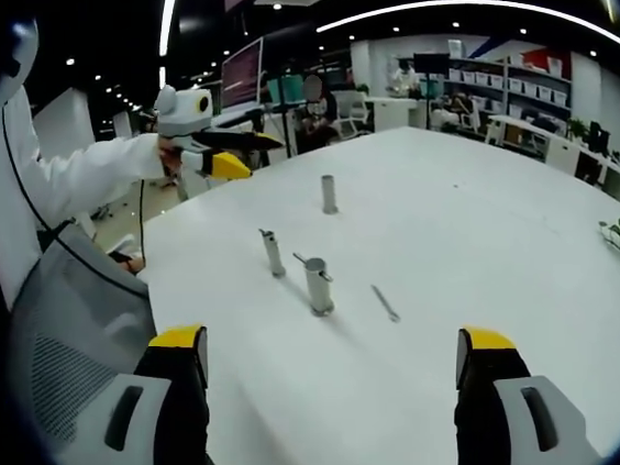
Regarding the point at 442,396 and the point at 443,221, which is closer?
the point at 442,396

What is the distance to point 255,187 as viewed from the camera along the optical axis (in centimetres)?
54.7

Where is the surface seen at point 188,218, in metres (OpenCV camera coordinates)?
(-0.268, -0.031, 0.466)

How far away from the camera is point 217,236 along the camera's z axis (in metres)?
0.386

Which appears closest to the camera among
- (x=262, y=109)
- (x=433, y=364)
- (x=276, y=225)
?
(x=433, y=364)

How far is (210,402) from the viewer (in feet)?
0.512

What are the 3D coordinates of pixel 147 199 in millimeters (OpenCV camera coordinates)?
(-2569, -506, 3024)

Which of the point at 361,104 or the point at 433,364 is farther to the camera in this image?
the point at 361,104

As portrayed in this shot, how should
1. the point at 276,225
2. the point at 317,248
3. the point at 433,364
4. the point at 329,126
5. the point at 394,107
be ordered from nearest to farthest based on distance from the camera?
the point at 433,364
the point at 317,248
the point at 276,225
the point at 329,126
the point at 394,107

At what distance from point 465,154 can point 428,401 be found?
0.751 meters

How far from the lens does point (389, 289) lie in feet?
0.804

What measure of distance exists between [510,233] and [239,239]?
454mm

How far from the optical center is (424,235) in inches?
12.31

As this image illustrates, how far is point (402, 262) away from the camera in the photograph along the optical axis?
0.912 feet

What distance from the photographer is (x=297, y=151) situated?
2.279 m

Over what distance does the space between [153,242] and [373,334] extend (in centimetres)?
43.8

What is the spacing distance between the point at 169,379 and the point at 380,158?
2.168ft

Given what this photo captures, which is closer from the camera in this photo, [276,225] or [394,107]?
[276,225]

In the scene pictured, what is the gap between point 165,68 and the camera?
334.9 centimetres

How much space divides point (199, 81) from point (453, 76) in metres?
5.484

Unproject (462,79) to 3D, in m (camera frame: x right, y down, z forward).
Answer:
(3.103, -3.166, 3.280)

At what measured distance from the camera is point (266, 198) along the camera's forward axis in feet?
1.593

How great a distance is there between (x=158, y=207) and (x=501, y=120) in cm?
446.2
